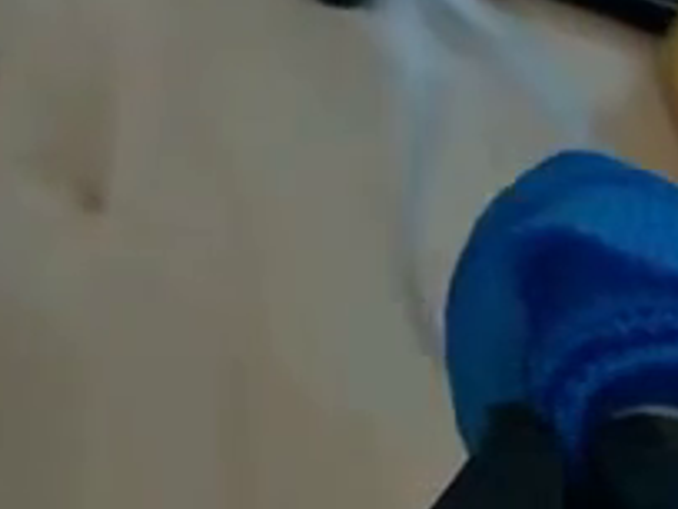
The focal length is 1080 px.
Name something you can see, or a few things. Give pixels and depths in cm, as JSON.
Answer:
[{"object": "bandage", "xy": [669, 370], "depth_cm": 9.7}]

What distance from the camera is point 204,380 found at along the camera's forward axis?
0.364 m

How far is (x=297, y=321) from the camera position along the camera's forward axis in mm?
397

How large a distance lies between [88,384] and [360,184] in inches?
6.16

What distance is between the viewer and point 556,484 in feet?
0.273

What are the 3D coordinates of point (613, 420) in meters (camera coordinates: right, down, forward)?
(0.026, 0.016, 0.098)

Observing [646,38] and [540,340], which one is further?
[646,38]

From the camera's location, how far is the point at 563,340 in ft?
0.337

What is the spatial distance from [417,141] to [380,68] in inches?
1.91

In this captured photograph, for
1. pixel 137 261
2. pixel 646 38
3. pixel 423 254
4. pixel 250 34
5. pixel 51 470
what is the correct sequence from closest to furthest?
pixel 51 470
pixel 137 261
pixel 423 254
pixel 250 34
pixel 646 38

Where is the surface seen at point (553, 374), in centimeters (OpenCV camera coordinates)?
(2.0, 1.1, 10.0)

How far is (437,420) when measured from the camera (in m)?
0.391

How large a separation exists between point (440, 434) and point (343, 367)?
4.2 centimetres

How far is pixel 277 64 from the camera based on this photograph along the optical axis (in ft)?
1.593

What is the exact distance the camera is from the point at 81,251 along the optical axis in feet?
1.248

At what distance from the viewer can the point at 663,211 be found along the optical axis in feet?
0.416

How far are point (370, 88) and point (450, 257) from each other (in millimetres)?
99

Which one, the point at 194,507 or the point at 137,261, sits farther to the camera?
the point at 137,261
